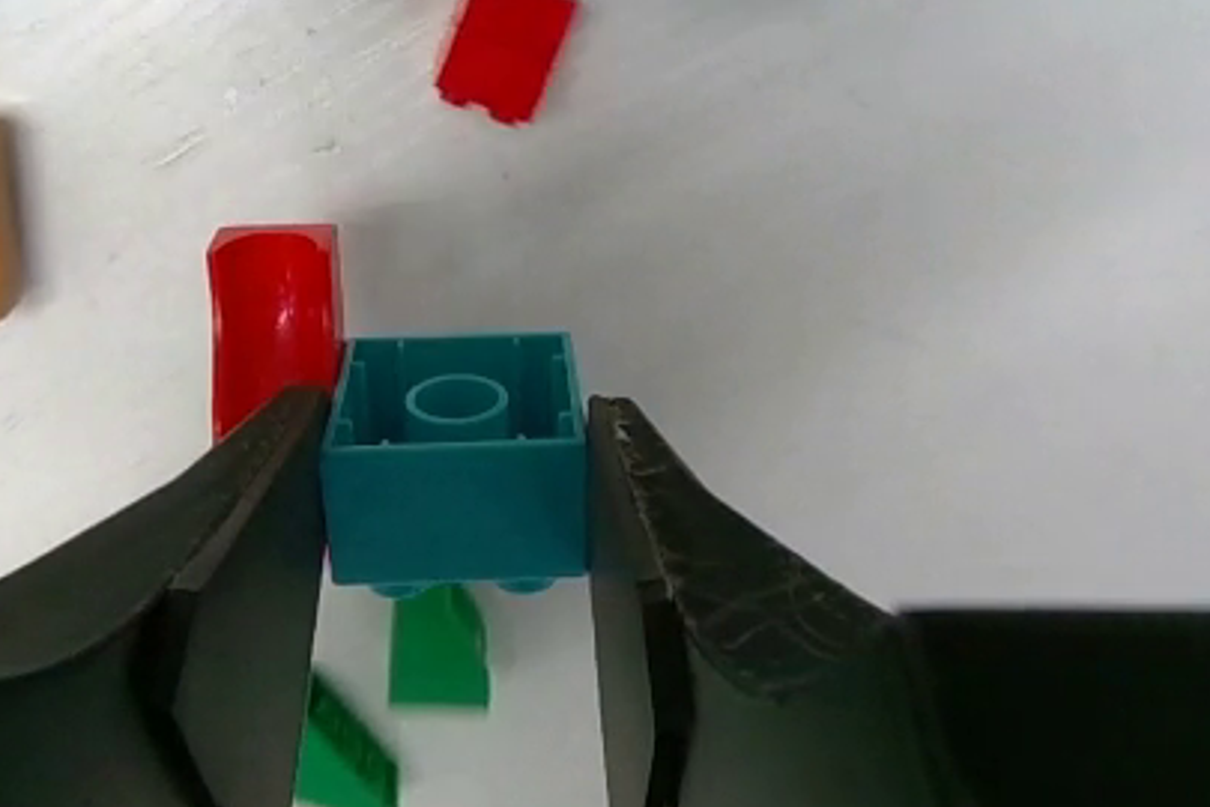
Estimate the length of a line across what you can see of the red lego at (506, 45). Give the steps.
Real size ≈ 1.6 cm
Opposite edges: (455, 25), (555, 64)
Size in the image = √((555 - 455)² + (64 - 25)²) = 107 px
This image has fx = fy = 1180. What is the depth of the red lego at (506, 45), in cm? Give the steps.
Distance = focal length · real size / size in the image = 1180 · 1.6 / 107 = 17.6 cm
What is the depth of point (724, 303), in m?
0.207
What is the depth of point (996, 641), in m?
0.034
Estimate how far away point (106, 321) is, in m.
0.202
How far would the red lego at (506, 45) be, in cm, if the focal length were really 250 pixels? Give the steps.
Distance = focal length · real size / size in the image = 250 · 1.6 / 107 = 3.7 cm
